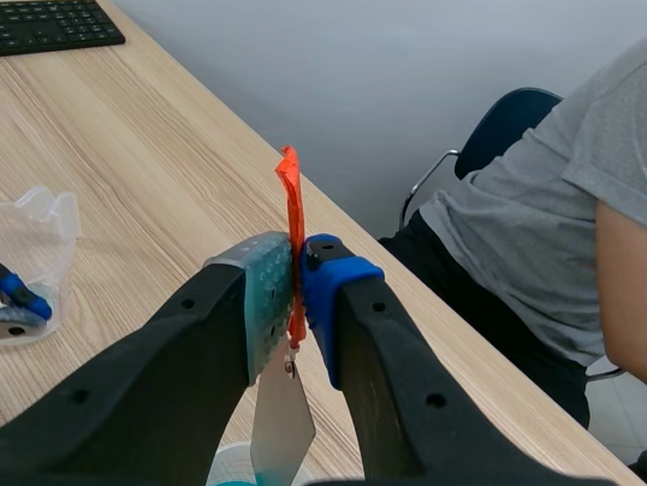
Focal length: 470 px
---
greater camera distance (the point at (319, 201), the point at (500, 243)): The point at (500, 243).
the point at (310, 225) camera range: 56.9 cm.
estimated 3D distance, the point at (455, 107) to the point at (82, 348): 81.6 cm.
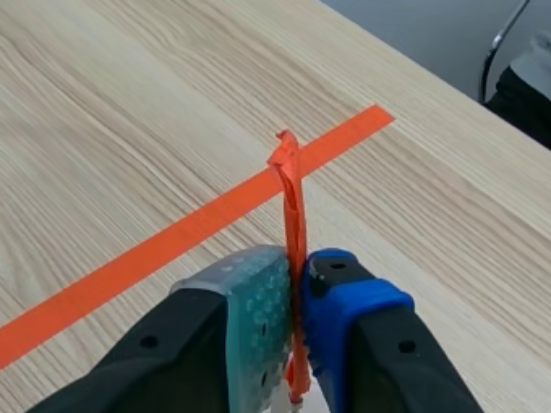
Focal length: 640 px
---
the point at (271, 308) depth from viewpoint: 11.8 cm.
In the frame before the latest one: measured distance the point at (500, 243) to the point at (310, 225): 33.3 cm.
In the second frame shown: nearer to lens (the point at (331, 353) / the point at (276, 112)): The point at (331, 353).
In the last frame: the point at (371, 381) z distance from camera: 8.7 cm.
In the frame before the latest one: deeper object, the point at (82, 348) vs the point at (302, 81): The point at (302, 81).
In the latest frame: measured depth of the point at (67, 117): 41.9 cm.
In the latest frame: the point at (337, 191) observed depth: 38.8 cm.
